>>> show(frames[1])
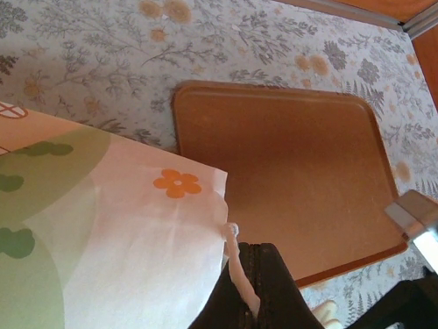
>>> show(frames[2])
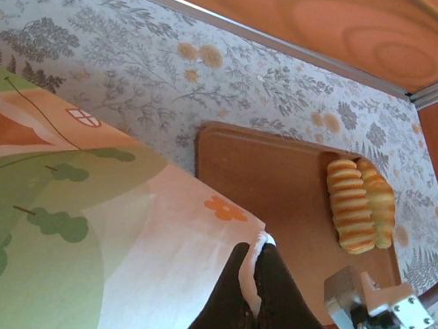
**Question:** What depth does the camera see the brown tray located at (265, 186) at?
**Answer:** 48.1 cm or so.

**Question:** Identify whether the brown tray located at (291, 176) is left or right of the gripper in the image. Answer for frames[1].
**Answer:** Confirmed: right.

